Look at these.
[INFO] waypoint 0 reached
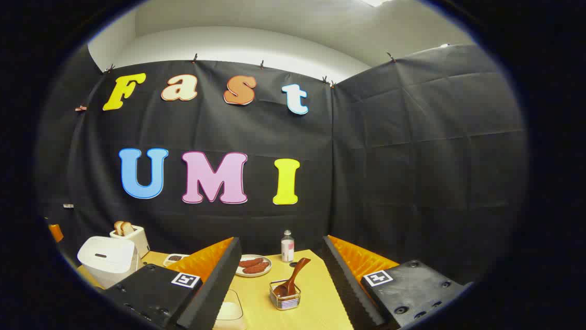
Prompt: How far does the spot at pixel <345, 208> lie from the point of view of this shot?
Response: 105.7 cm

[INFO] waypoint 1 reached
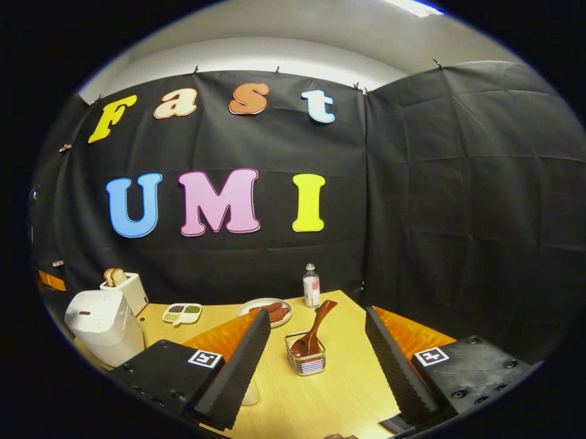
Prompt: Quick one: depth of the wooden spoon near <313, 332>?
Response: 37.5 cm

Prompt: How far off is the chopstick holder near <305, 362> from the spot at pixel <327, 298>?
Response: 45.9 cm

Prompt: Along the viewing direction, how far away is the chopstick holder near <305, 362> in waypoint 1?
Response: 30.6 cm

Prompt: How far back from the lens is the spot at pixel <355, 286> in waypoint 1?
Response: 111.7 cm

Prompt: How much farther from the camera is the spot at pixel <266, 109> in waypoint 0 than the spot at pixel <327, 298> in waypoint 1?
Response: 31.1 cm

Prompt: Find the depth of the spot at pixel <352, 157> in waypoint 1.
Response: 109.4 cm

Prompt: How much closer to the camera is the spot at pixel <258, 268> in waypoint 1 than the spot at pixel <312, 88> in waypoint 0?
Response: 36.2 cm

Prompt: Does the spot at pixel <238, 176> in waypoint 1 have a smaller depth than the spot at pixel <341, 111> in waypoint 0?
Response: yes

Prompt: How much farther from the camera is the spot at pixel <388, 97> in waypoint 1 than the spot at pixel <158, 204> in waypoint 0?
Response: 22.9 cm

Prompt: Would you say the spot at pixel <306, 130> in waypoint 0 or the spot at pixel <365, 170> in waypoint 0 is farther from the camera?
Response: the spot at pixel <306, 130> in waypoint 0

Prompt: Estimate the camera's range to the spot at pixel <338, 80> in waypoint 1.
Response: 104.1 cm

